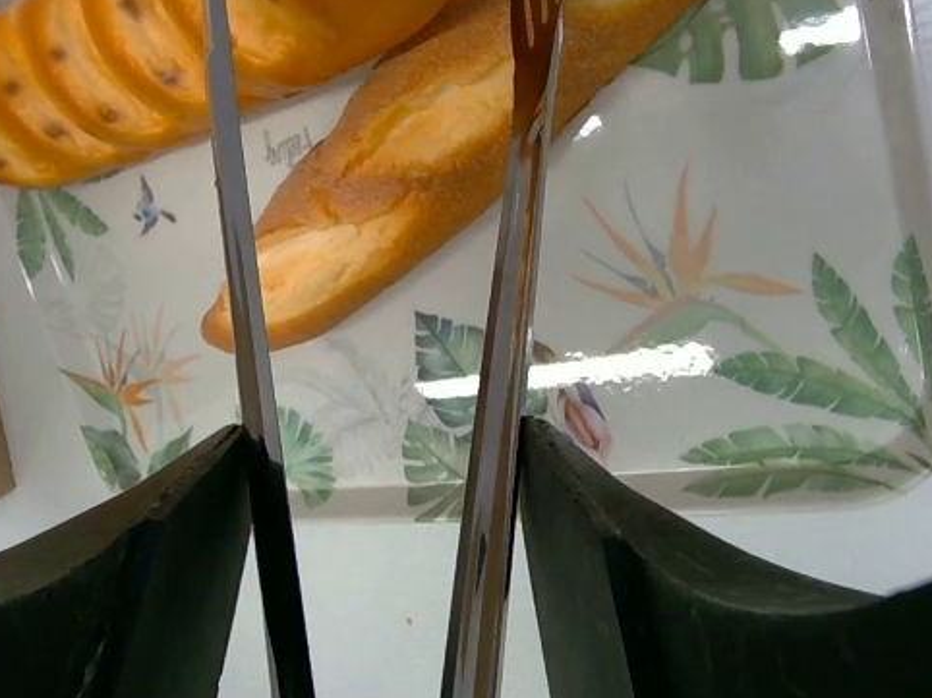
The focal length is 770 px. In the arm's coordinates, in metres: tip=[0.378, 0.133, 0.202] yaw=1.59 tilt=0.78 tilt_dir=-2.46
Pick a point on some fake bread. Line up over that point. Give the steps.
Fake bread: at (407, 169)
Going straight down, the gripper lands at: (625, 284)
Error right in the image ≈ -0.062 m
Error up in the image ≈ 0.043 m
Image right, in the arm's axes = (cos(yaw), sin(yaw)) = (cos(1.59), sin(1.59)) = (-0.019, 1.000)
Image up, in the arm's axes = (-sin(yaw), cos(yaw)) = (-1.000, -0.019)
Move = error right · image right + error up · image up = -0.062 · (-0.019, 1.000) + 0.043 · (-1.000, -0.019) = (-0.042, -0.063) m
Goal = tip + move = (0.378, 0.133) + (-0.042, -0.063) = (0.336, 0.070) m
Distance to move = √((-0.042)² + (-0.063)²) = 0.076 m
Lined up before the move (within 0.02 m)? 0.076 ≥ 0.02, so no
